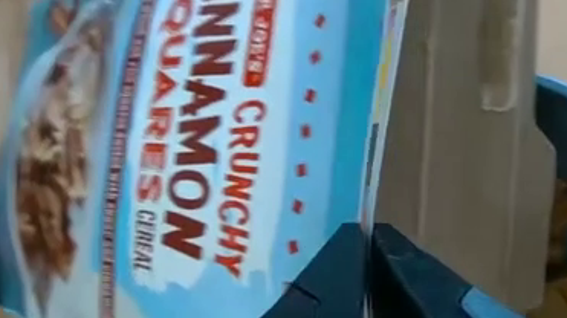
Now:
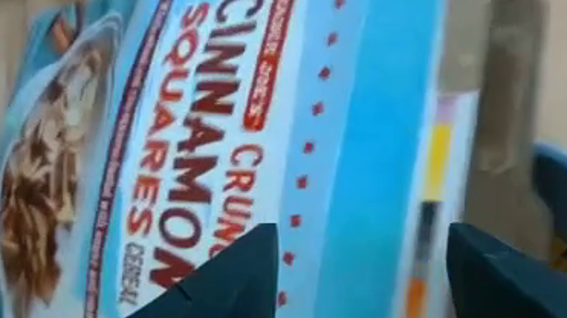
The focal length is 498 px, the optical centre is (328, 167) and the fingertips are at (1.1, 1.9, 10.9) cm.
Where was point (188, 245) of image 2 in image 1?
[198, 206]
